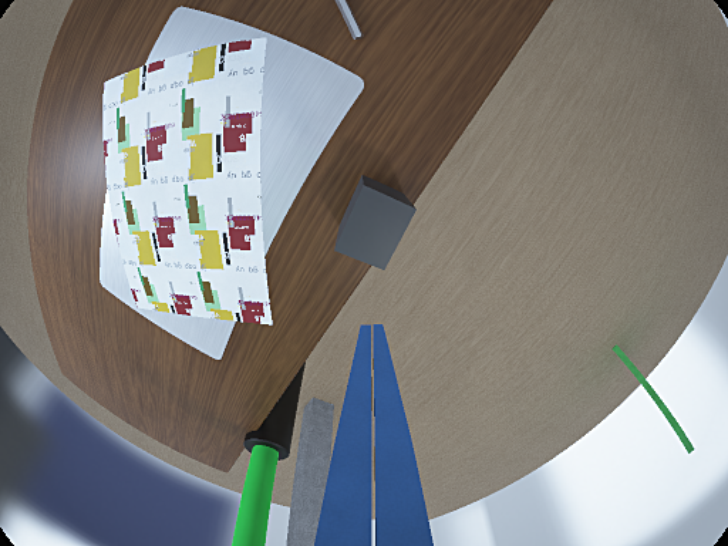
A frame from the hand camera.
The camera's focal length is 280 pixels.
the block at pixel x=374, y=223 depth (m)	0.191
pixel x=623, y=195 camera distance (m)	1.063
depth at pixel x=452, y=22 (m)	0.163
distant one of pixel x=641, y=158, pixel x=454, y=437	pixel x=454, y=437
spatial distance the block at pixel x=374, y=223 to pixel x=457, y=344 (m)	1.466
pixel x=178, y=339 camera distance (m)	0.317
